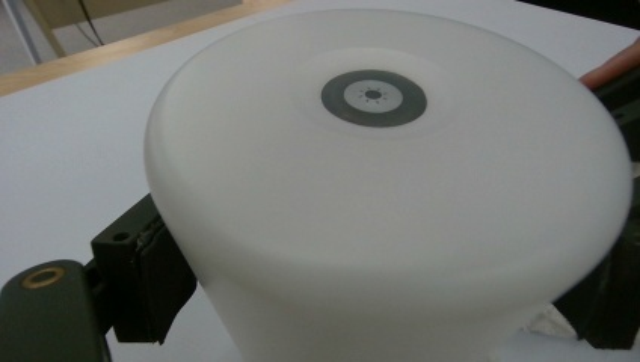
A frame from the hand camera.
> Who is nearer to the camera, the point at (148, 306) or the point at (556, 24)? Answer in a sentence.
The point at (148, 306) is closer to the camera.
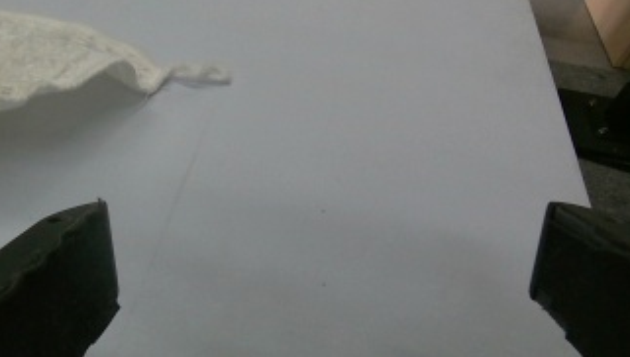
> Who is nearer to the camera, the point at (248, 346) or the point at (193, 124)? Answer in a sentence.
The point at (248, 346) is closer to the camera.
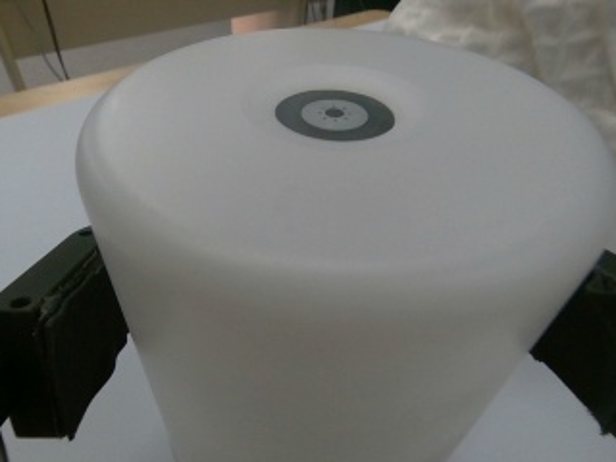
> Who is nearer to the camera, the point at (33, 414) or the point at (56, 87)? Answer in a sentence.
The point at (33, 414) is closer to the camera.
